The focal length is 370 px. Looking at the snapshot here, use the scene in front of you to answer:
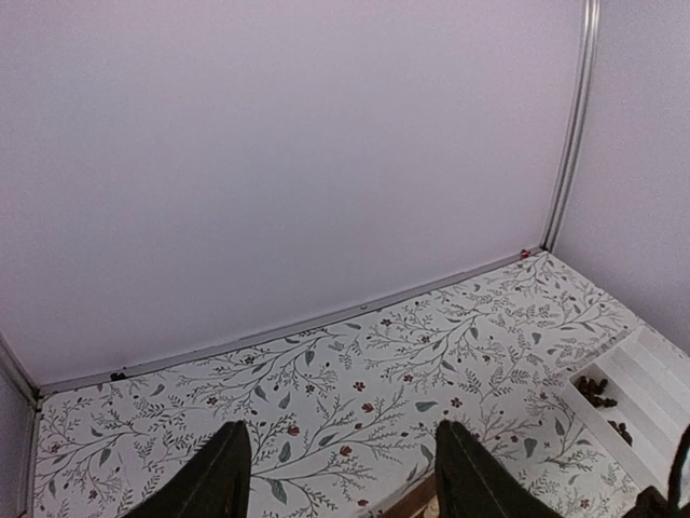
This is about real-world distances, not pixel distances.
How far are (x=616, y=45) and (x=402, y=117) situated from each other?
54.8 cm

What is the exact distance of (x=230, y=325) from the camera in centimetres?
58.5

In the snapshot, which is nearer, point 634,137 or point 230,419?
point 230,419

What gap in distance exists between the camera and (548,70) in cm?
60.8

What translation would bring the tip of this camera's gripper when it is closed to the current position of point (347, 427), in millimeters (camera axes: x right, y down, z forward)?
(7, 177, 354)

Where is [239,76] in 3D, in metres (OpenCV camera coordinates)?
(-0.127, -0.220, 0.408)

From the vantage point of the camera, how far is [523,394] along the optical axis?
1.570ft

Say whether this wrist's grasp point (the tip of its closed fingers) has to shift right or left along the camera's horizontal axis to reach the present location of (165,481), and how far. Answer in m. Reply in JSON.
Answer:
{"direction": "left", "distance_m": 0.220}

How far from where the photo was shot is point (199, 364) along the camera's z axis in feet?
1.752

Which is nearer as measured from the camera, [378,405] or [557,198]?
[378,405]

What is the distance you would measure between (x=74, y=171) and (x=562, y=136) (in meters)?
0.929

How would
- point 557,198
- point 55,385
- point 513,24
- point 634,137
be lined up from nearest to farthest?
1. point 55,385
2. point 513,24
3. point 634,137
4. point 557,198

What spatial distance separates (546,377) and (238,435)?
0.565 m

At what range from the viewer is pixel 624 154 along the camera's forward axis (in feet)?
2.021

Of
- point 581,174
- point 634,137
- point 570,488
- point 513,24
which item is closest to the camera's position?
point 570,488

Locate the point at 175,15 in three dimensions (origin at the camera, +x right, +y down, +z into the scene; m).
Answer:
(-0.194, -0.277, 0.336)

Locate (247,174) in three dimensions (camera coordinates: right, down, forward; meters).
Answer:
(-0.127, -0.107, 0.477)

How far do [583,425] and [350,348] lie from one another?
386 millimetres

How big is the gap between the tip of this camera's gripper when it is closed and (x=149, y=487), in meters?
0.424

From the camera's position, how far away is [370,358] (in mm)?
552

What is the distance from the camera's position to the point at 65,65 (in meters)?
0.304

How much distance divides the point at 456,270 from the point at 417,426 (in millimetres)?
400

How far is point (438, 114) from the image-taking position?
0.557 m

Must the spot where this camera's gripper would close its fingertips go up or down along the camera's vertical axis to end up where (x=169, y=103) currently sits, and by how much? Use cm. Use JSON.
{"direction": "up", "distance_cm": 23.4}

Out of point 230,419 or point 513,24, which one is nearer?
point 230,419

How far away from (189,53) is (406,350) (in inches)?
20.65

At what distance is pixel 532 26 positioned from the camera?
1.770 feet
